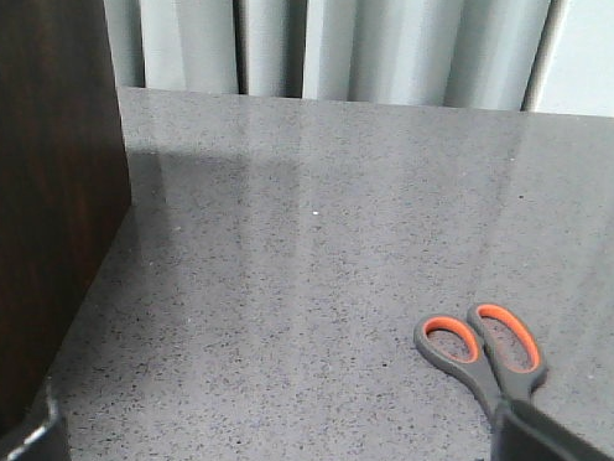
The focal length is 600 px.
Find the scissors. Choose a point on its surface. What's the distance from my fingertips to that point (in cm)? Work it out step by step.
Where the fingertips would meet: pixel (288, 446), depth ≈ 11.7 cm
Scissors: pixel (487, 372), depth ≈ 37.1 cm
Forward = object depth - fingertip depth = 37.1 - 11.7 = 25.4 cm
Right of the fingertips ≈ 12.3 cm
Down from the fingertips ≈ 2.3 cm
Total distance = √(forward² + right² + down²) = √(25.4² + 12.3² + 2.3²) = 28.3 cm
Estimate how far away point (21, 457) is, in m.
0.095
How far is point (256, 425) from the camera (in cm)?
34.7
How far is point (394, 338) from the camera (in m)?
0.405
